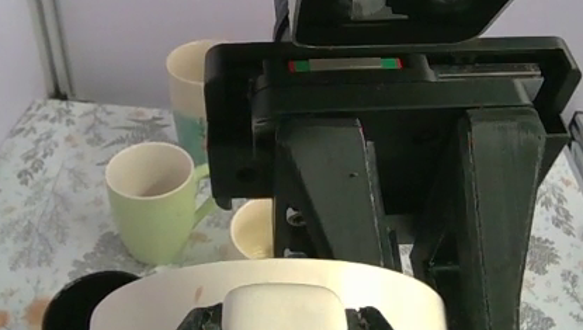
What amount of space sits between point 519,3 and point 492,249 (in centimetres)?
69.2

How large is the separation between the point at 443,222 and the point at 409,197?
1.9 centimetres

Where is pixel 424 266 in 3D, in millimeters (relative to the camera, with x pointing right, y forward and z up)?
(38, 179, -29)

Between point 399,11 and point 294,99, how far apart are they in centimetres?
3.6

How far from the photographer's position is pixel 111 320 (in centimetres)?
11.9

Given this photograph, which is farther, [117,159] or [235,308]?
[117,159]

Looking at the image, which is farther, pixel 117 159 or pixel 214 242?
pixel 214 242

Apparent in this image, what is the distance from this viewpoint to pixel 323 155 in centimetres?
14.3

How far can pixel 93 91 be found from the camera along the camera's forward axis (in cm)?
87.8

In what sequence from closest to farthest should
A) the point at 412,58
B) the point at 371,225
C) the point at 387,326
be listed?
the point at 387,326 < the point at 371,225 < the point at 412,58

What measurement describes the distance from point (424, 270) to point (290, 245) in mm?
40

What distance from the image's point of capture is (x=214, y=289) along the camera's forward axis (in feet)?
0.36

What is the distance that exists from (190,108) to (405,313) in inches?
21.75

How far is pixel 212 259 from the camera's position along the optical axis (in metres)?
0.62

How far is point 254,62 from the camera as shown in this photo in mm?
160

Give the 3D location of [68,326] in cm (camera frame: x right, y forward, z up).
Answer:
(-16.4, 44.8, -11.8)

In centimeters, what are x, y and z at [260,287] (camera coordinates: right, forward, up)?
(-0.5, 9.2, -1.8)

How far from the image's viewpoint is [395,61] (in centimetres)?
16.1

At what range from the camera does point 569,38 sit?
30.74 inches

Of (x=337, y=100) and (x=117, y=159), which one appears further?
(x=117, y=159)

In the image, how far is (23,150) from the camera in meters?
0.73

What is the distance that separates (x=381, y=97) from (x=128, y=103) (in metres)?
0.79

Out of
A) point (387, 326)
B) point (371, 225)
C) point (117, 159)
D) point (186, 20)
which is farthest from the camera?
point (186, 20)
